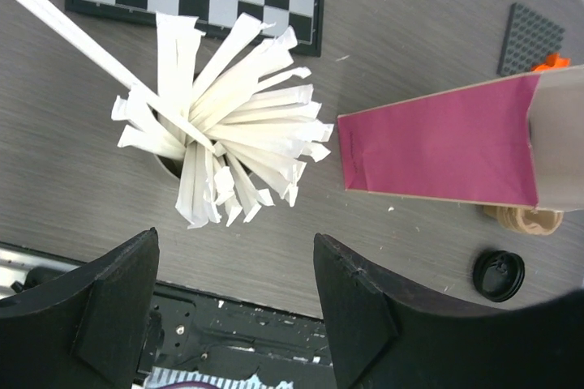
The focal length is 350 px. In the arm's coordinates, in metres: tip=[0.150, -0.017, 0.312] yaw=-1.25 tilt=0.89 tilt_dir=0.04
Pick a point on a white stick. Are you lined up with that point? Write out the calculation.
White stick: pixel (57, 20)
Spot straight below the gripper: (193, 220)
Error right in the picture ≈ -0.079 m
Error up in the picture ≈ 0.115 m
Picture right, in the arm's axes = (cos(yaw), sin(yaw)) = (cos(-1.25), sin(-1.25)) = (0.315, -0.949)
Picture up, in the arm's axes = (-sin(yaw), cos(yaw)) = (0.949, 0.315)
Move = error right · picture right + error up · picture up = -0.079 · (0.315, -0.949) + 0.115 · (0.949, 0.315) = (0.084, 0.111) m
New position = tip + move = (0.150, -0.017) + (0.084, 0.111) = (0.234, 0.094) m
Distance to move = √(0.084² + 0.111²) = 0.139 m
Lined up (within 0.02 m)? 0.139 ≥ 0.02, so no
